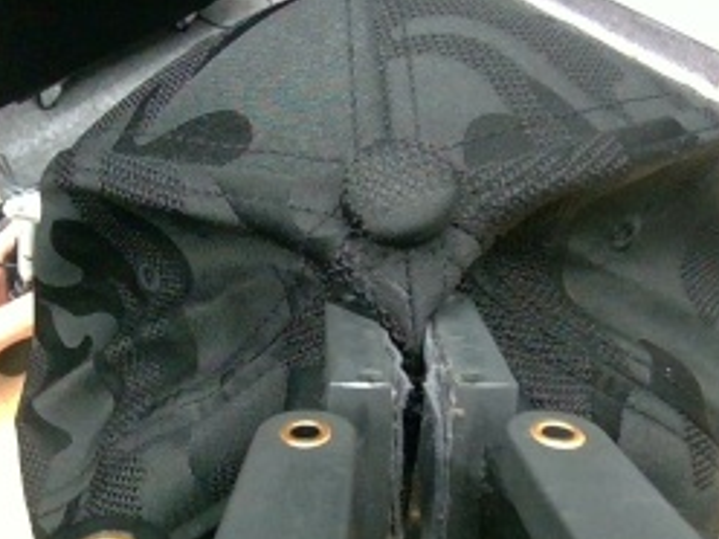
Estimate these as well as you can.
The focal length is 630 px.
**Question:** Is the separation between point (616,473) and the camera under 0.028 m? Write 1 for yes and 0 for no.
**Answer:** 0

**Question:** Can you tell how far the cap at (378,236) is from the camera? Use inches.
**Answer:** Close to 3.9 in.

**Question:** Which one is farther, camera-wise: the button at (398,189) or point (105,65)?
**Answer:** Point (105,65) is deeper.

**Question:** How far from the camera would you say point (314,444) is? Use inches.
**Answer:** 2.8 in from the camera.

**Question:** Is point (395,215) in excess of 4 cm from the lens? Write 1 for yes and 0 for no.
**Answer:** 1

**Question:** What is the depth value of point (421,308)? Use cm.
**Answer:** It's roughly 9.9 cm from the lens.

